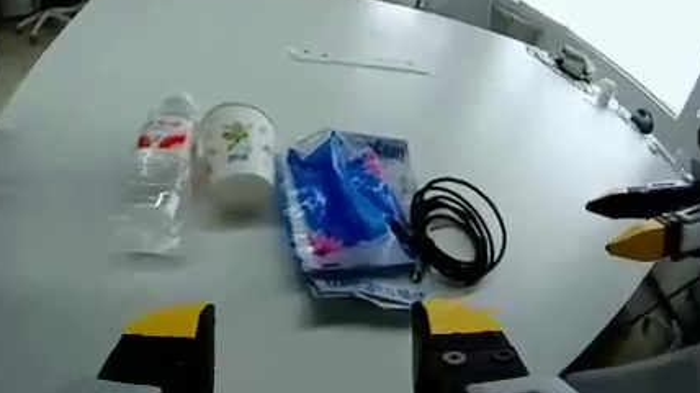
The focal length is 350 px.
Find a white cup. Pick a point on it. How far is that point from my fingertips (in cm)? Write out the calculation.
Where the fingertips would meet: at (307, 287), depth ≈ 12.4 cm
White cup: at (236, 131), depth ≈ 28.7 cm
Forward = object depth − fingertip depth = 28.7 − 12.4 = 16.3 cm
Right of the fingertips ≈ -6.4 cm
Down from the fingertips ≈ -6.9 cm
Straight-line distance = √(forward² + right² + down²) = √(16.3² + (-6.4)² + (-6.9)²) = 18.8 cm
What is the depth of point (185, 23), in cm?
61.7
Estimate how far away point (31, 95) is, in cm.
34.6
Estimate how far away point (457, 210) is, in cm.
34.0
